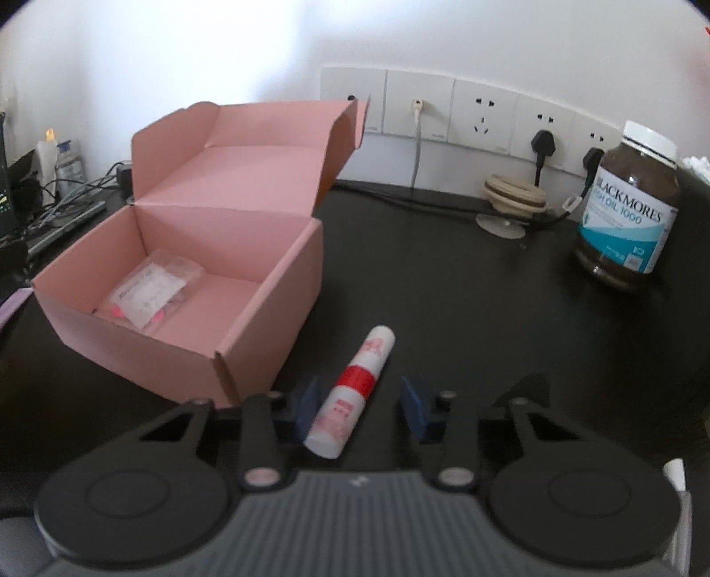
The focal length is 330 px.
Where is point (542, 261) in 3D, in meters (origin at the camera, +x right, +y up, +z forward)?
(0.180, 0.041, 0.285)

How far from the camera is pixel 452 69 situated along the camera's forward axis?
1.045 ft

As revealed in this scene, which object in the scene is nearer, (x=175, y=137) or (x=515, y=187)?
(x=175, y=137)

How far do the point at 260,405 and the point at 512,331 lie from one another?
18.2 centimetres

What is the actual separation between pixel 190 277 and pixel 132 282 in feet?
0.16

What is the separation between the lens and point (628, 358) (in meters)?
0.19

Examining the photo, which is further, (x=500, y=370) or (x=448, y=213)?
(x=448, y=213)

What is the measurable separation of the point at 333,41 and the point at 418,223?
0.27m

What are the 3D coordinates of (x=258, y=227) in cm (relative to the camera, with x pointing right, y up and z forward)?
(-6.5, 4.9, 20.2)

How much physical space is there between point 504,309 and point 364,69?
1.088 feet

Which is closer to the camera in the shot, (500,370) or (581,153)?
(500,370)

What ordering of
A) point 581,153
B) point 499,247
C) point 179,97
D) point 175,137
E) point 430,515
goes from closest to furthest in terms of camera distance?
point 430,515, point 175,137, point 499,247, point 581,153, point 179,97

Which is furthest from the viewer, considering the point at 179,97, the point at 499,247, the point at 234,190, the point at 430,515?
the point at 179,97

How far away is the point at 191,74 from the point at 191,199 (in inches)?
13.18

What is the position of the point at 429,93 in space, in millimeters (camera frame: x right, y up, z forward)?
(89, 259, 341)

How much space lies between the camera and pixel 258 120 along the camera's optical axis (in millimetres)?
272

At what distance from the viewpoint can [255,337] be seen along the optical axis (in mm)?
132

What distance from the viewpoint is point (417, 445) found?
146 mm

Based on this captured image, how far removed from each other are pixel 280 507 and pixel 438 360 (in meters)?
0.15

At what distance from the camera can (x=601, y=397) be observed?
0.540 ft

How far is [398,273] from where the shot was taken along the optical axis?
0.26 m

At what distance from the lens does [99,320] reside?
0.12 metres

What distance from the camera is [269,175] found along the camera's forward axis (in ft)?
0.73
